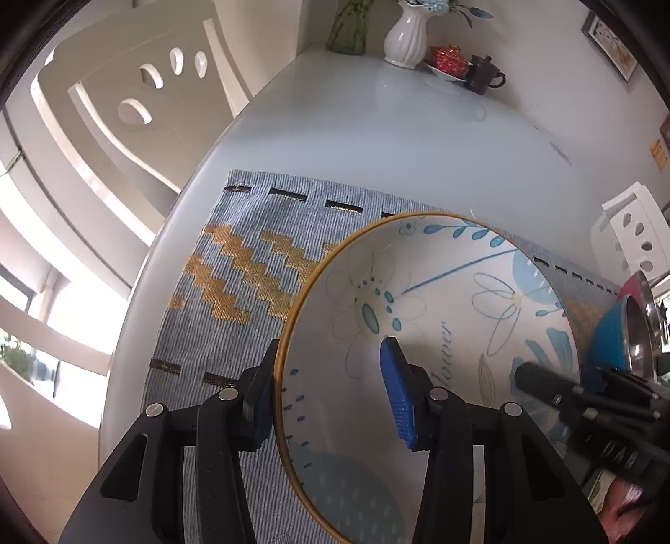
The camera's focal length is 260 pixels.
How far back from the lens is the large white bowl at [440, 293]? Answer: Estimated at 148 millimetres.
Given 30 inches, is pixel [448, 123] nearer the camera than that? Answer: Yes.
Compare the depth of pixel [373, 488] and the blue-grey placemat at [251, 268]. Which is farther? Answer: the blue-grey placemat at [251, 268]
